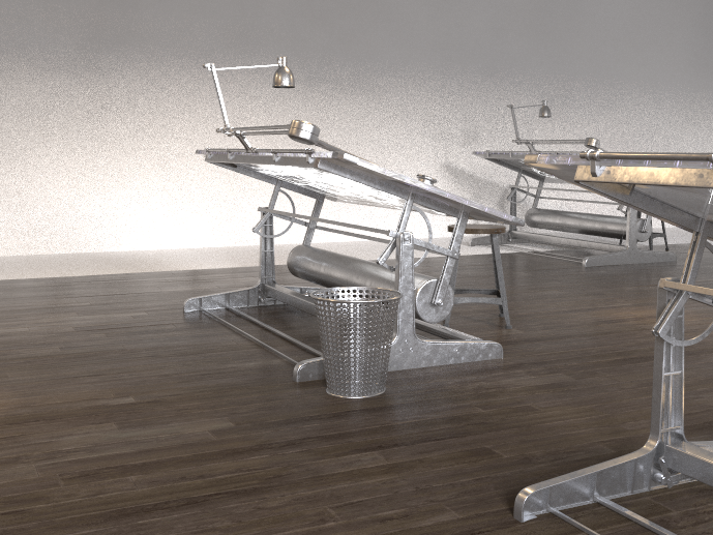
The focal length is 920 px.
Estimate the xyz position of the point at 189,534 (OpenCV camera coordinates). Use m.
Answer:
(-0.40, 0.63, 2.25)

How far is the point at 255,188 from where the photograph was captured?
8790 millimetres

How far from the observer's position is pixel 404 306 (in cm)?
384

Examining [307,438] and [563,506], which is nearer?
[563,506]

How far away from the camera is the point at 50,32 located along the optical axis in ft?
25.8

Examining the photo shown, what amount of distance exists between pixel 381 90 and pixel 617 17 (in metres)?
3.21

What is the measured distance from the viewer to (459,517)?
7.65 feet

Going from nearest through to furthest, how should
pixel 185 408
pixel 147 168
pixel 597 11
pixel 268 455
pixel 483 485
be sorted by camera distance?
pixel 483 485, pixel 268 455, pixel 185 408, pixel 147 168, pixel 597 11

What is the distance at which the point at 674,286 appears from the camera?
2351 millimetres

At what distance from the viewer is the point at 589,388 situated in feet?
11.7

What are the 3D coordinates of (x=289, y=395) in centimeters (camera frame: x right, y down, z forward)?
(-25, 48, 348)

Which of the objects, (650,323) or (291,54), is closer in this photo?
(650,323)

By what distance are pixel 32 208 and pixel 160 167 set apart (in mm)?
1151

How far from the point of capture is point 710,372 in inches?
151

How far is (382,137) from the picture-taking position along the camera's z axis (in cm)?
929

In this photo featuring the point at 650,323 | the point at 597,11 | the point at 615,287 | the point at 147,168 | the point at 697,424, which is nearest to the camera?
the point at 697,424

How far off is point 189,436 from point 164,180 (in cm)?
571

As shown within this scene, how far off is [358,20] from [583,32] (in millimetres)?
2827

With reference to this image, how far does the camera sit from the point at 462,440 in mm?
2944

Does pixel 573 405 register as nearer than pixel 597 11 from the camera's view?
Yes

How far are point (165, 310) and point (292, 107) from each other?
4.02m

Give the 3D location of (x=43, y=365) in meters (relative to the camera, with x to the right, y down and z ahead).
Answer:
(-1.32, 0.41, 3.97)

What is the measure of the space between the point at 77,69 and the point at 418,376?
544 centimetres
